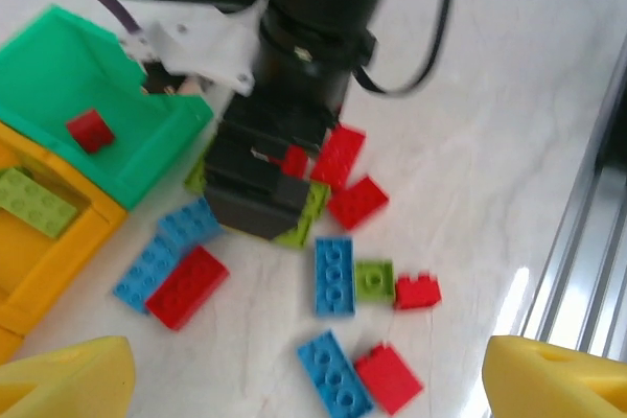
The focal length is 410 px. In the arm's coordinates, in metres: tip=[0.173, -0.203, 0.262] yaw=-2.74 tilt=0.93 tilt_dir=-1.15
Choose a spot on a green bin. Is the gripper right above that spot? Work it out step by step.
Green bin: pixel (40, 70)
Spot straight below the gripper: (314, 395)
Gap right in the picture: about -0.261 m
Gap up in the picture: about 0.287 m
Picture right, in the arm's axes = (cos(yaw), sin(yaw)) = (cos(-2.74), sin(-2.74)) = (-0.920, -0.391)
Picture up, in the arm's axes = (-sin(yaw), cos(yaw)) = (0.391, -0.920)
Move = gap right * picture right + gap up * picture up = -0.261 * (-0.920, -0.391) + 0.287 * (0.391, -0.920) = (0.352, -0.162) m
Target = tip + move = (0.173, -0.203) + (0.352, -0.162) = (0.525, -0.365) m
Length of the move = sqrt(0.352^2 + (-0.162)^2) = 0.387 m
Lined up (within 0.02 m)? 0.387 >= 0.02, so no
